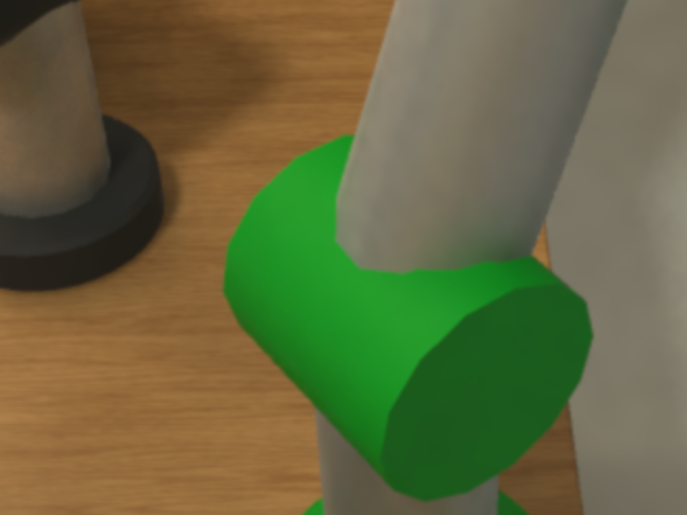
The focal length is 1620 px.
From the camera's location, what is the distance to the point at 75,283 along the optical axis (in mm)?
929

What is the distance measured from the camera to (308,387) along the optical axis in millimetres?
605

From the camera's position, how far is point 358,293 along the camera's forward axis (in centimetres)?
57.6

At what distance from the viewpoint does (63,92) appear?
2.900 feet

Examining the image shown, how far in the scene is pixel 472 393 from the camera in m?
0.581

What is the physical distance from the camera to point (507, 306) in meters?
0.564

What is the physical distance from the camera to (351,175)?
58.3 cm

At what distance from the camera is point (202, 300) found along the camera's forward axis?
92.3cm

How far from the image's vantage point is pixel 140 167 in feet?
3.139
